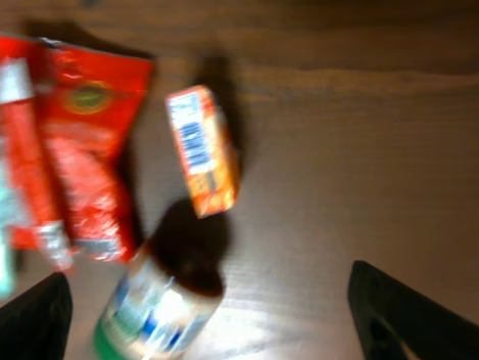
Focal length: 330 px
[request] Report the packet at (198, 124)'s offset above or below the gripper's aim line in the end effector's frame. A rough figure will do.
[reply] up by 18 mm
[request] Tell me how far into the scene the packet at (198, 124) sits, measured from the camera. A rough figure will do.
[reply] 192 mm
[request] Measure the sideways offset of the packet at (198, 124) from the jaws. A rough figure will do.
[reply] left by 2 mm
